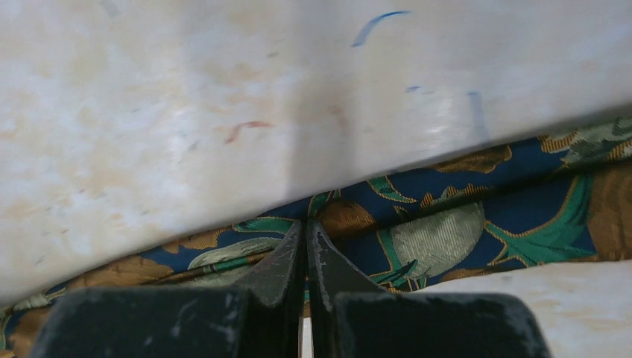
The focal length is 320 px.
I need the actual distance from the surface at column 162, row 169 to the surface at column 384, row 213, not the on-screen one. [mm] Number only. 103
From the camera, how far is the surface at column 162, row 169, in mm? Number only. 149
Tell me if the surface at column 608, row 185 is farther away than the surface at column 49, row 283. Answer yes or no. no
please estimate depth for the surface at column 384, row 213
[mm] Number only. 141
